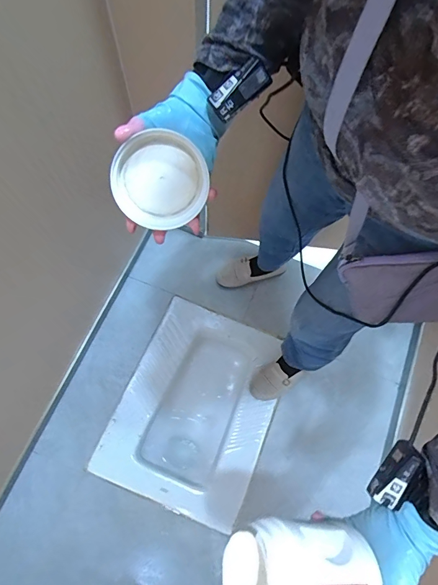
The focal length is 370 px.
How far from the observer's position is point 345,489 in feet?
3.542

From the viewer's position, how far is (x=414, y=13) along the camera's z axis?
0.211m

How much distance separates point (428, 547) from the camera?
1.283 feet

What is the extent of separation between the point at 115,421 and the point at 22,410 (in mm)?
271

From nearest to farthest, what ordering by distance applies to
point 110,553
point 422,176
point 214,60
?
point 422,176 < point 214,60 < point 110,553

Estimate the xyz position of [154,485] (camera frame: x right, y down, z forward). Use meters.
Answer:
(-0.188, 0.559, 1.085)

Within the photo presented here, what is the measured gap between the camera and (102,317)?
1.215 metres

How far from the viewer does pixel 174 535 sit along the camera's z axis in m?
1.035

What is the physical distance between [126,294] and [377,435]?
0.902 meters

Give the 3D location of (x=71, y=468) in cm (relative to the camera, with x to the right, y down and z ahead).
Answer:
(-43.1, 51.2, 108.9)

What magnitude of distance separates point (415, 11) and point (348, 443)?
3.767 ft

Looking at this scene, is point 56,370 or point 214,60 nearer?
point 214,60

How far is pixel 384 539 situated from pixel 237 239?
38.38 inches

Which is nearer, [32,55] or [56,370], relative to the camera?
[32,55]

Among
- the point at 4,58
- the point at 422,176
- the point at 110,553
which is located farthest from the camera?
the point at 110,553

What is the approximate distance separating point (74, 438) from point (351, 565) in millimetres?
931

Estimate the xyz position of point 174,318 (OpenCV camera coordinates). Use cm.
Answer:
(-14.9, 8.9, 125.6)

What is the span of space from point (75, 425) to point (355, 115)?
113.7 centimetres

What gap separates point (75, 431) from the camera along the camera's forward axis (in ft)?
3.683

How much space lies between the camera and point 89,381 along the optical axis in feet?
3.852

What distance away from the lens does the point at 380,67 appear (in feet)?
0.772

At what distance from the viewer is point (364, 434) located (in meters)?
1.142
